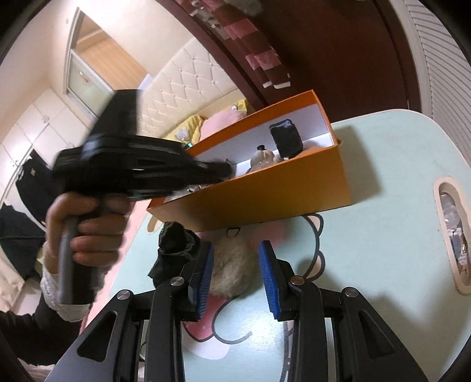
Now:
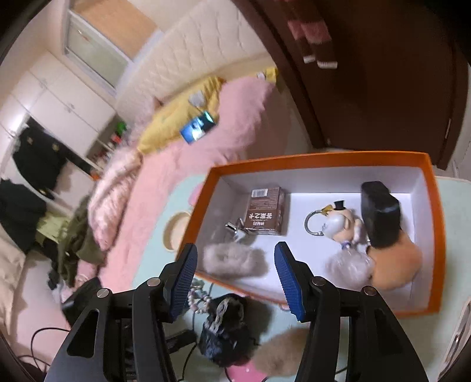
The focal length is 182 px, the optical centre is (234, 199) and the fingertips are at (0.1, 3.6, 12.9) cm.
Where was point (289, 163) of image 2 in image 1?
[229, 133]
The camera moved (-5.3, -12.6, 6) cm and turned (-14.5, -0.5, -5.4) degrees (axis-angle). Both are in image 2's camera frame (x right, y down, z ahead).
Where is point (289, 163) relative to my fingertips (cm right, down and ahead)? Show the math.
In image 1: (229, 133)
Lens distortion: small
Corrected for the turn = (229, 133) rotated by (14.5, 0.5, 5.4) degrees = (239, 74)
Parallax in y = 74 − 163 = -89 px
Pixels from centre = 74 − 199 = -125 px
Depth = (focal length × move down − pixels from centre × move ahead) / parallax = (182 × (-12.6) − (-125) × 6) / (-89) = (-2293.2 − (-750)) / (-89) = -1543.2 / (-89) = 17.3 cm
Right of the camera ≈ 5.5 cm
Down from the camera ≈ -3.6 cm
From the fingertips = (right, down, depth) − fingertips = (5.5, -3.6, 17.3) − (0.1, 3.6, 12.9) = (5.4, -7.2, 4.4) cm
Would the fingertips close on that exact spot? no
